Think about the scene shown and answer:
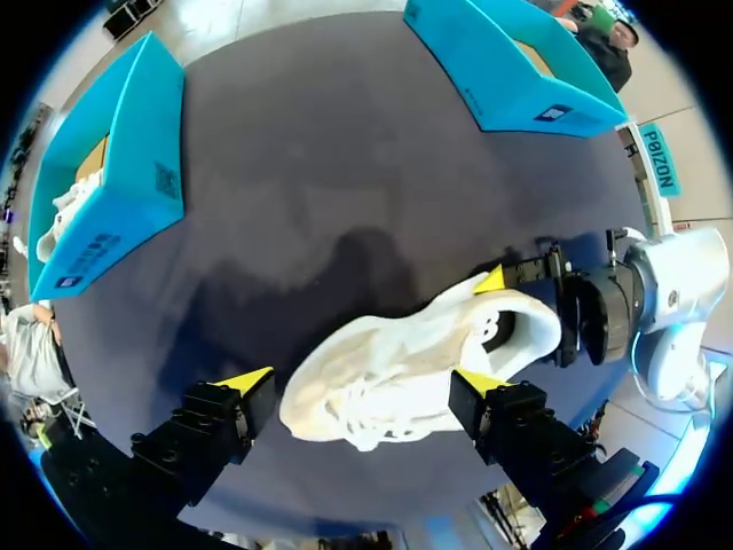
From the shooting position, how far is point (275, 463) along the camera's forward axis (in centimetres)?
26.1

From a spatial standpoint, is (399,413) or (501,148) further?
(501,148)

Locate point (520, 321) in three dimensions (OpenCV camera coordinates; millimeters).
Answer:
(165, 43, 215)

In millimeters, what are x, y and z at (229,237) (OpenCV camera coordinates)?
(-153, -49, 242)

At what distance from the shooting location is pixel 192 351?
24.4 centimetres

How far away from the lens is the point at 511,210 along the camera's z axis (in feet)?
0.889

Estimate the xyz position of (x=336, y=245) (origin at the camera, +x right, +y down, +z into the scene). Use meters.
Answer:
(-0.030, -0.037, 0.254)

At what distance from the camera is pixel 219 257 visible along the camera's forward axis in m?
0.242

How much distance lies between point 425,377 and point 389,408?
44 mm

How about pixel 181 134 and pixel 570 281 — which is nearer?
pixel 570 281

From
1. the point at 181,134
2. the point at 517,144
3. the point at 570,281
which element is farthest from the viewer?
the point at 517,144

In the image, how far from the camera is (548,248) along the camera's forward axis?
28.0 centimetres

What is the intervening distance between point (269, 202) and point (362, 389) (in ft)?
0.696

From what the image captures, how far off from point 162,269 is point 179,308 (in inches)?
2.29

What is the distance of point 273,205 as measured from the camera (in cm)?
24.5

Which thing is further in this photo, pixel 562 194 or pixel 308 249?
pixel 562 194

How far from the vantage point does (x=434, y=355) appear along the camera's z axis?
166mm

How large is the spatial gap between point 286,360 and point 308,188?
19.4 cm

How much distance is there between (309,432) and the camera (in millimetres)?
197

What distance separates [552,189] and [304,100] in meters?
0.387

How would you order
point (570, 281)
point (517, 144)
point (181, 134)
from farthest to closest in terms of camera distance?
point (517, 144), point (181, 134), point (570, 281)

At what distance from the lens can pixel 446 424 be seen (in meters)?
0.164

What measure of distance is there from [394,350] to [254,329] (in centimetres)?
15.8
